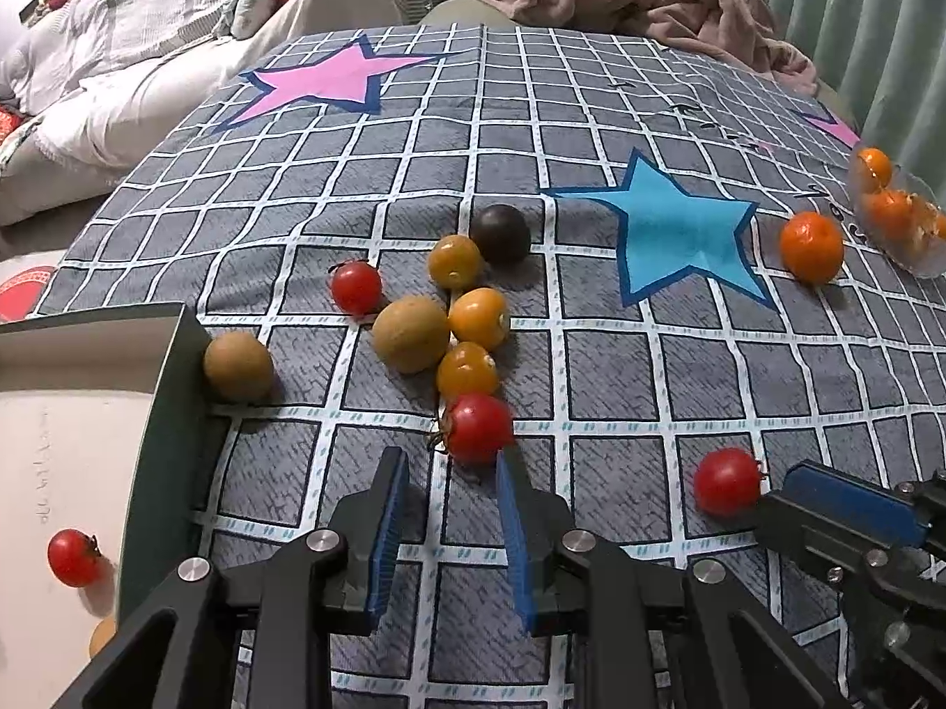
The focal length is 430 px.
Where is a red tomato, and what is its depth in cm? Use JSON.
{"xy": [478, 427], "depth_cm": 12.2}
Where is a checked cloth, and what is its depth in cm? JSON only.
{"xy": [657, 360], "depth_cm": 15.1}
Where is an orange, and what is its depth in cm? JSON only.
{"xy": [810, 244], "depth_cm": 15.6}
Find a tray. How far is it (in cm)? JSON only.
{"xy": [169, 375], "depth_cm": 11.8}
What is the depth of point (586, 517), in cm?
12.1
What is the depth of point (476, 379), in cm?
13.5
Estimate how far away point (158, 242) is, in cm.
20.9
